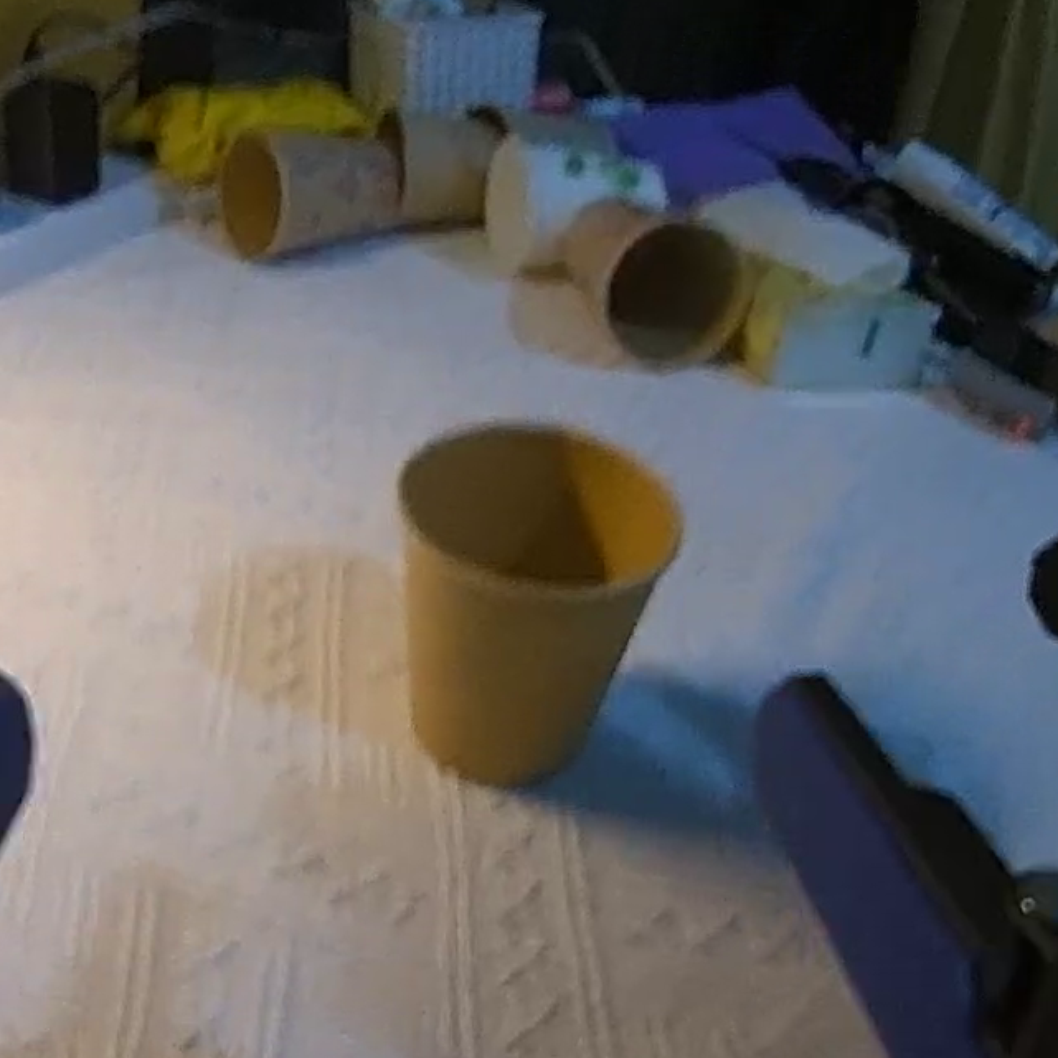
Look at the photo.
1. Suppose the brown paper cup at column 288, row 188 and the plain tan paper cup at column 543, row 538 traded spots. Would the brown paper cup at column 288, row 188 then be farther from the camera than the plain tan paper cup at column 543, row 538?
no
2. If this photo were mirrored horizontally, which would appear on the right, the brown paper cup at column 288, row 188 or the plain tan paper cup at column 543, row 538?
the brown paper cup
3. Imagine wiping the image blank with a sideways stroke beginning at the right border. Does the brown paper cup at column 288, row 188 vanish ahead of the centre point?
no
